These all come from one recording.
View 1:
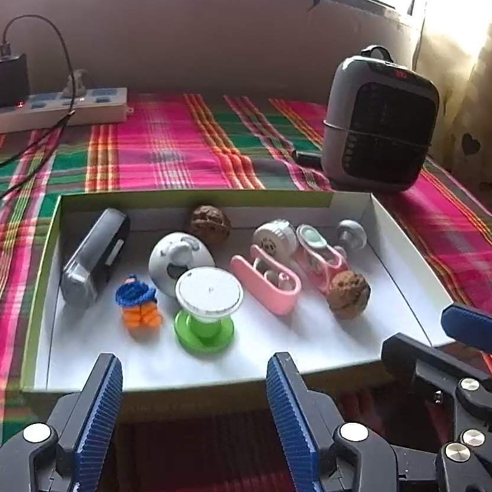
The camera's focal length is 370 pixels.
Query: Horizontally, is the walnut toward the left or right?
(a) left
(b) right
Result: b
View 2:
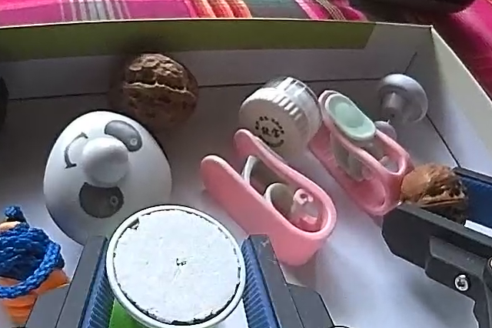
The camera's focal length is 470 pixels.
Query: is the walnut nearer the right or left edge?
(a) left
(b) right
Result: a
